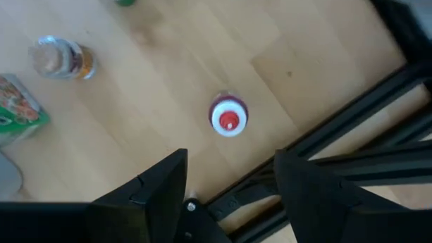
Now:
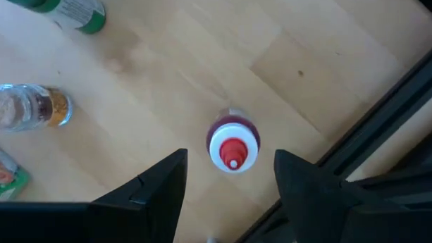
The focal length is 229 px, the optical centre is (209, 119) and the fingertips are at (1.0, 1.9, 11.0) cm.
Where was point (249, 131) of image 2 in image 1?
[242, 108]
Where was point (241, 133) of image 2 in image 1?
[236, 108]
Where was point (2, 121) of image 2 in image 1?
[45, 68]
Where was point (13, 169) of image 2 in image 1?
[37, 109]
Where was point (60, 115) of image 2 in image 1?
[86, 71]
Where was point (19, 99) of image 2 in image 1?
[61, 53]
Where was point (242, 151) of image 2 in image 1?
[235, 119]
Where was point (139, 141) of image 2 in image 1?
[148, 104]
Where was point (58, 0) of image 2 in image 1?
out of view
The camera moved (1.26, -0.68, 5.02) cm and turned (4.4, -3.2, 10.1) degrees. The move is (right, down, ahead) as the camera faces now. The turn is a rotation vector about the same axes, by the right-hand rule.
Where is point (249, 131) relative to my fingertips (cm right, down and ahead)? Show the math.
Same point in image 1: (242, 108)
Lens distortion: small
Corrected for the turn = (242, 108) rotated by (-4.4, 3.2, -10.1) degrees = (254, 119)
Shift in y = 119 - 131 = -12 px
Pixels from centre = 119 - 119 = 0 px
Depth = (focal length × move down - pixels from centre × move ahead) / shift = (229 × (-0.68) - 0 × 5.02) / (-12) = (-155.72 - 0) / (-12) = -155.72 / (-12) = 13.0 cm
Right of the camera = (x - centre x) × depth / focal length = (249 - 209) × 13.0 / 229 = 2.3 cm
Down from the camera = (y - centre y) × depth / focal length = (131 - 119) × 13.0 / 229 = 0.7 cm
Offset = (right, down, depth) - fingertips = (2.3, 0.7, 13.0) - (1.0, 1.9, 11.0) = (1.3, -1.2, 2.0) cm
Between the fingers? no
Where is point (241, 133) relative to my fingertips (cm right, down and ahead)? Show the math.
Same point in image 1: (236, 108)
Lens distortion: small
Corrected for the turn = (236, 108) rotated by (-4.4, 3.2, -10.1) degrees = (248, 120)
Shift in y = 120 - 133 = -13 px
Pixels from centre = 120 - 119 = 1 px
Depth = (focal length × move down - pixels from centre × move ahead) / shift = (229 × (-0.68) - 1 × 5.02) / (-13) = (-155.72 - 5.02) / (-13) = -160.74 / (-13) = 12.4 cm
Right of the camera = (x - centre x) × depth / focal length = (241 - 209) × 12.4 / 229 = 1.7 cm
Down from the camera = (y - centre y) × depth / focal length = (133 - 119) × 12.4 / 229 = 0.8 cm
Offset = (right, down, depth) - fingertips = (1.7, 0.8, 12.4) - (1.0, 1.9, 11.0) = (0.7, -1.1, 1.4) cm
Between the fingers? no
